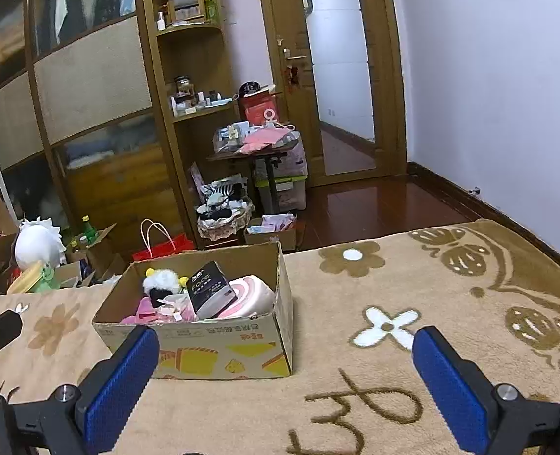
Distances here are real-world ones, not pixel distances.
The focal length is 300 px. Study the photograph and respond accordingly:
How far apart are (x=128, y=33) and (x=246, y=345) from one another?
4.694 feet

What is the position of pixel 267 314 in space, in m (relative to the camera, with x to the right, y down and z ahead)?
(-0.013, 0.084, 0.286)

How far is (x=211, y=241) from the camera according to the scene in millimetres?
1411

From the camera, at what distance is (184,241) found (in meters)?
1.08

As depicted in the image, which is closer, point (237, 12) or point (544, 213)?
point (544, 213)

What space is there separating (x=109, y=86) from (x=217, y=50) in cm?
58.8

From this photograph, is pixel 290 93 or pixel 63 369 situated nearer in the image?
pixel 63 369

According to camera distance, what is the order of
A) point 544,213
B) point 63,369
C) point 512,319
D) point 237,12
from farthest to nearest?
point 237,12 > point 544,213 > point 63,369 > point 512,319

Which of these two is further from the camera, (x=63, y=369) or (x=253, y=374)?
(x=63, y=369)

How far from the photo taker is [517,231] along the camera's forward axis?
1.14m

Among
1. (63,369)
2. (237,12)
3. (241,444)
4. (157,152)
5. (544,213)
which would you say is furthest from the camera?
(237,12)

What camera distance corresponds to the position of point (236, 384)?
33.8cm

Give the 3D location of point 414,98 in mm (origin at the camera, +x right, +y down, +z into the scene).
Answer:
(945, -927, 1857)

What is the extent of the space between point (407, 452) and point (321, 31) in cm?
215.1

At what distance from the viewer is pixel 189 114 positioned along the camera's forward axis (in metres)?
1.27

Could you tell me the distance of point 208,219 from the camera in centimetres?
140.3

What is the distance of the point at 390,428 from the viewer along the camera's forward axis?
9.61 inches

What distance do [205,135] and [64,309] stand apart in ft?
4.04

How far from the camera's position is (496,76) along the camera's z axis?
1.03 meters

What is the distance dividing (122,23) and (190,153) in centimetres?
78.8

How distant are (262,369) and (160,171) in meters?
1.33

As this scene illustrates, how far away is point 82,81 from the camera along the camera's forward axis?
3.628ft

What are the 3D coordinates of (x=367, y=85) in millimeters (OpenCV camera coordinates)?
(604, -999, 1892)
